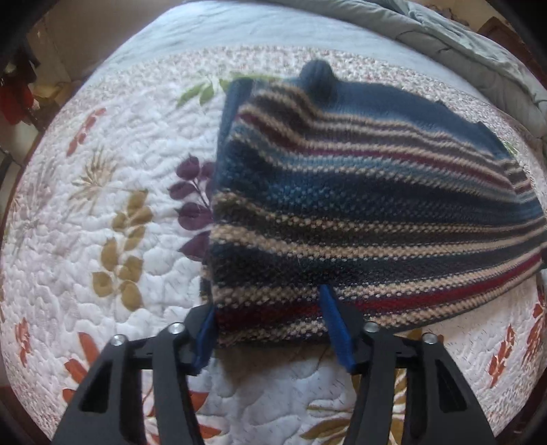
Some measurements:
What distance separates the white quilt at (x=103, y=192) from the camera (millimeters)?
roughly 153 millimeters
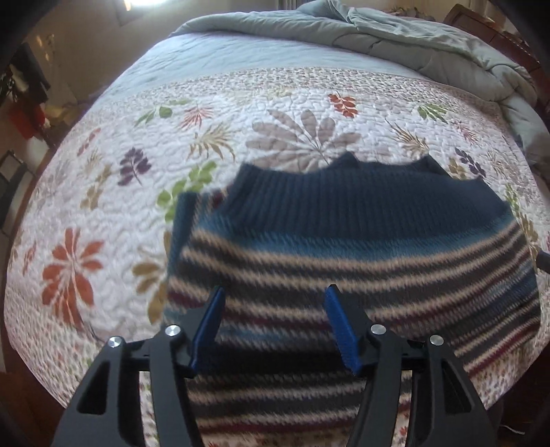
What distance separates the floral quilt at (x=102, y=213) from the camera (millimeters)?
roughly 235 millimeters
